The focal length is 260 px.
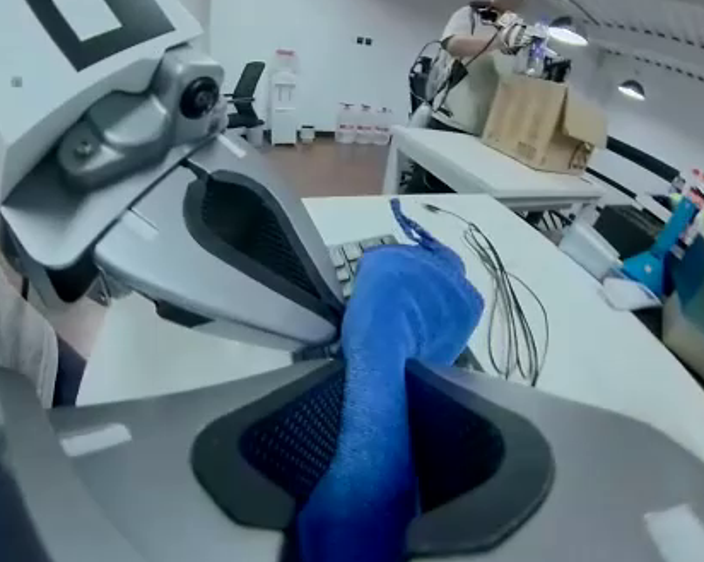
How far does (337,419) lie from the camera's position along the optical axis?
0.10 meters

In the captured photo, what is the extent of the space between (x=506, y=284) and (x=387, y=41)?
11.996 feet

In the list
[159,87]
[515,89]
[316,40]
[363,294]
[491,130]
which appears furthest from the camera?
[316,40]

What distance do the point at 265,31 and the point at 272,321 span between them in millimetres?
3500

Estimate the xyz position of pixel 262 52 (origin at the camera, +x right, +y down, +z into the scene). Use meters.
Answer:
(-1.092, -2.505, 2.165)

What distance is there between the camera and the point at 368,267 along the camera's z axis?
12.9cm

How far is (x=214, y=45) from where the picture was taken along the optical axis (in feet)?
6.47

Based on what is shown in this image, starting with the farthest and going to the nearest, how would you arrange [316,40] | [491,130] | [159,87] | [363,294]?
1. [316,40]
2. [491,130]
3. [363,294]
4. [159,87]

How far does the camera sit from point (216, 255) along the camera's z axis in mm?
89

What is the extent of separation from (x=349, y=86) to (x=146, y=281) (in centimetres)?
354.3

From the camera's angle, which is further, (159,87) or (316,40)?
(316,40)

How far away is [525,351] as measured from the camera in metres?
0.21

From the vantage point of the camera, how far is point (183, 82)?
0.06 meters

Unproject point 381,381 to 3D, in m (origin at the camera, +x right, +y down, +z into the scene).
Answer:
(0.011, 0.041, 0.102)

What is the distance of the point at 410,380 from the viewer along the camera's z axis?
10.1cm

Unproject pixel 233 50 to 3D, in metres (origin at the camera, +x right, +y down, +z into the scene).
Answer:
(-1.407, -2.468, 2.068)

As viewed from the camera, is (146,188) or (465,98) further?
(465,98)

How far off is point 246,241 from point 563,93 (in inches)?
37.88

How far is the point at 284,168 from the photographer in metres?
2.31

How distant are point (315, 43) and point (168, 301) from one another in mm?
3515

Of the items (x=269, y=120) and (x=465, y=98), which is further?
(x=269, y=120)

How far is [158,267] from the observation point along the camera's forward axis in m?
0.07

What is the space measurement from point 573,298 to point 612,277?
126mm
